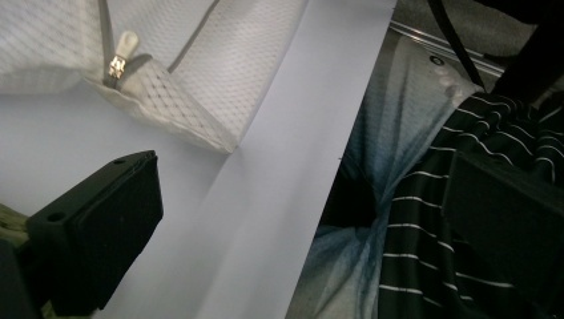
The 3D distance between the spot at column 4, row 182 and the striped sleeve at pixel column 423, row 214 comes to 328 mm.
The scene depth at the spot at column 210, row 209 is 213 mm.
Looking through the camera, the striped sleeve at pixel column 423, row 214 is about 252 mm away.
The distance between the lens and the spot at column 413, row 279 is 234 mm.
